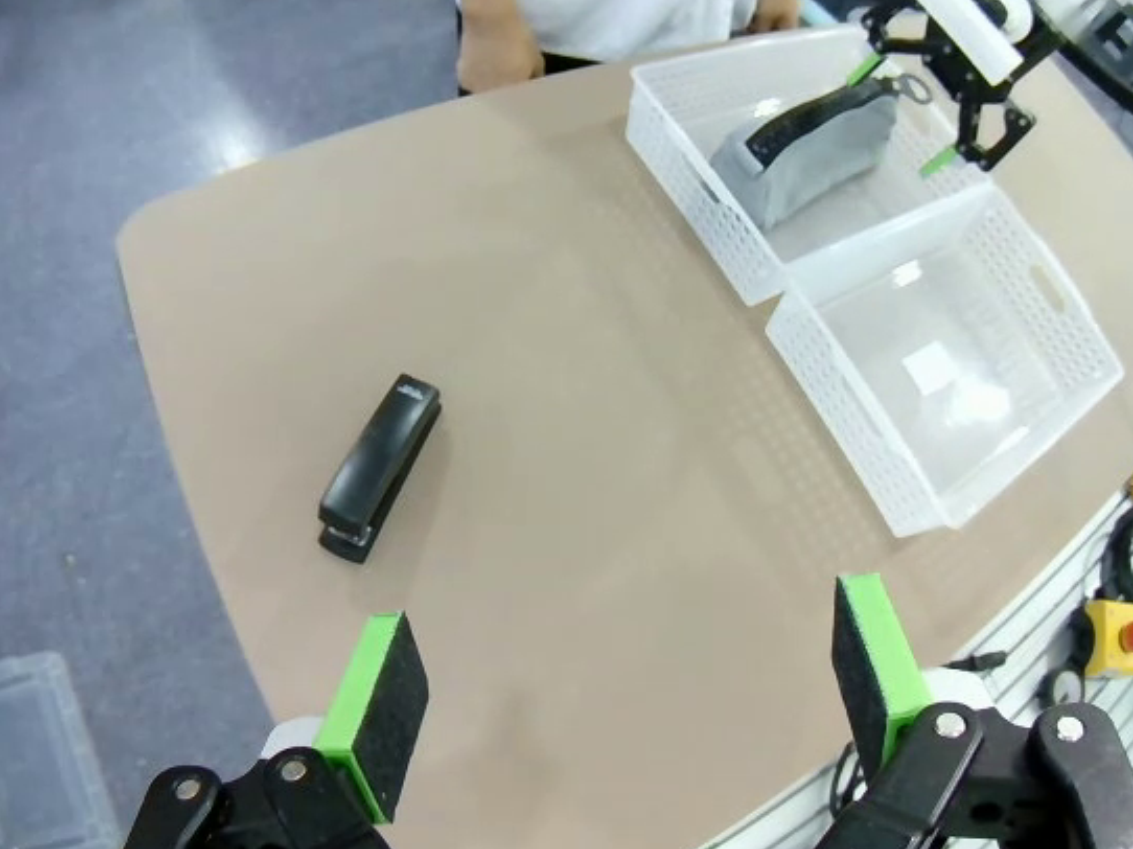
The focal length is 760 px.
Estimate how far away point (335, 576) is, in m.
0.457
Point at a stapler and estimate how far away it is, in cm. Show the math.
Position in the image: (381, 467)
Endpoints: (331, 552), (418, 381)
Span in the image = sqrt((418 - 331)^2 + (552 - 381)^2) = 192 px
Actual span: about 12.0 cm
Distance = focal length * actual span / span in the image = 760 * 12.0 / 192 = 47.5 cm
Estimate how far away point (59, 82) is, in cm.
171.4
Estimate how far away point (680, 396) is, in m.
0.545
